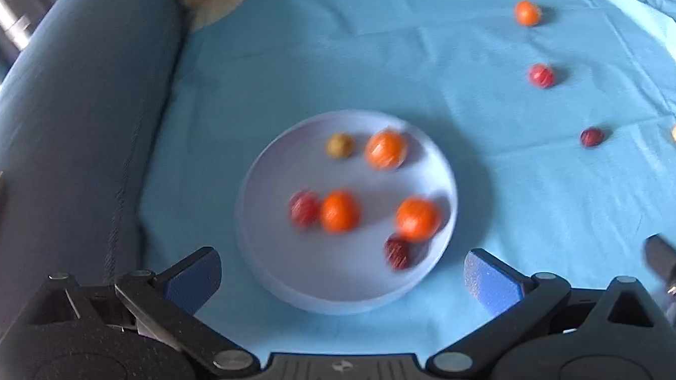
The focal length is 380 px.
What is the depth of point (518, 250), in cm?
30.8
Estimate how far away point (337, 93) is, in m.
0.435
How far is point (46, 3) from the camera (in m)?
0.685
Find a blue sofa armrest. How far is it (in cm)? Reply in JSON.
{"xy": [69, 130], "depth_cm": 29.6}
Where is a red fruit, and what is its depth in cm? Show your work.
Location: (304, 205)
Edge pixels: (304, 190), (304, 228)
Apparent size = 228 - 190 = 38 px
Actual size ≈ 3.4 cm
Depth = focal length * actual size / apparent size = 380 * 3.4 / 38 = 34.0 cm
